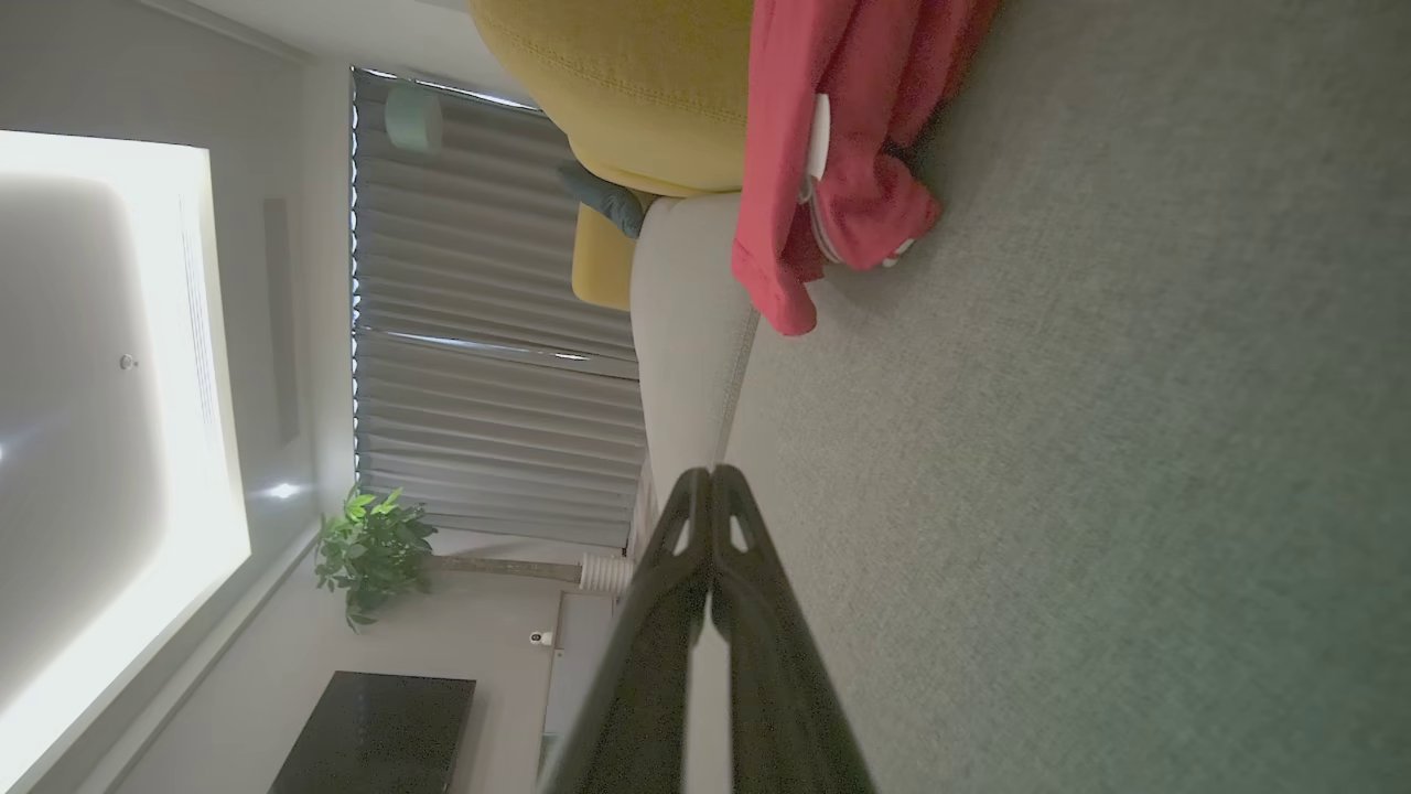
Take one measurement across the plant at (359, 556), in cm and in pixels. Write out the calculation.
Physical span: about 73.2 cm
Edge pixels: (319, 579), (423, 521)
Apparent span = sqrt((423 - 319)^2 + (579 - 521)^2) = 119 px
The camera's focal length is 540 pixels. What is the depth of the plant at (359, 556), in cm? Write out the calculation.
Depth = focal length * physical span / apparent span = 540 * 73.2 / 119 = 332.2 cm
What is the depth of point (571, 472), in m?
4.321
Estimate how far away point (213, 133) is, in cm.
251.1
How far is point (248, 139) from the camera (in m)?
2.760
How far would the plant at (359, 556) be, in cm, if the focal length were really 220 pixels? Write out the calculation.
Depth = focal length * physical span / apparent span = 220 * 73.2 / 119 = 135.3 cm
